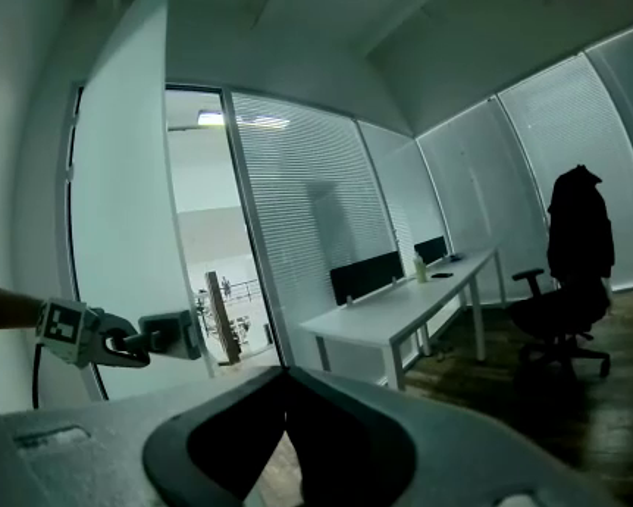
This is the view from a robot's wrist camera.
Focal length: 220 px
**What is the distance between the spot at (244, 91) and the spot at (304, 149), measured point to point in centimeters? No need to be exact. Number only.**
57

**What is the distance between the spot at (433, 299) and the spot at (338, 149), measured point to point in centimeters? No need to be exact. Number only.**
131

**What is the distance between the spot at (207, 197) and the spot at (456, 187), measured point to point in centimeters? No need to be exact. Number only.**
316

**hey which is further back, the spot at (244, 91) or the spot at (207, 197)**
spot at (207, 197)

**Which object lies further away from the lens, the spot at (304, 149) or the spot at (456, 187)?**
spot at (456, 187)

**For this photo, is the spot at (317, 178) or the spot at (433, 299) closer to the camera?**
spot at (433, 299)

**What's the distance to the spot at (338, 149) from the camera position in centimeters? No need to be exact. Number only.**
169

